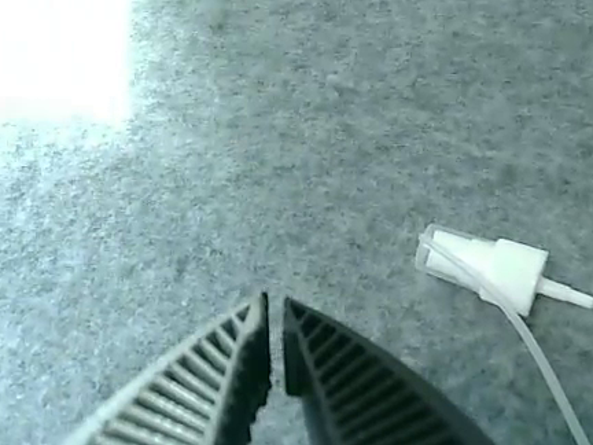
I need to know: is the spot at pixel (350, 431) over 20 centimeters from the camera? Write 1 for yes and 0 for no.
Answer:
0
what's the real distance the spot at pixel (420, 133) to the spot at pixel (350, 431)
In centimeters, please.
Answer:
18.8
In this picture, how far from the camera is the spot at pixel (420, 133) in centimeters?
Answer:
26.0
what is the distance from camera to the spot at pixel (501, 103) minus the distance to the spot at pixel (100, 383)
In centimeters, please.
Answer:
4.1
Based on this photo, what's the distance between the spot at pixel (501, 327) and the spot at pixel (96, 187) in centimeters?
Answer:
17.6
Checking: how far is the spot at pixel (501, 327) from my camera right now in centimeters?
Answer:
20.8
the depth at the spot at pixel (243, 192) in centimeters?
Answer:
25.8
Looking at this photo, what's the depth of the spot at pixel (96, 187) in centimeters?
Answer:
27.2
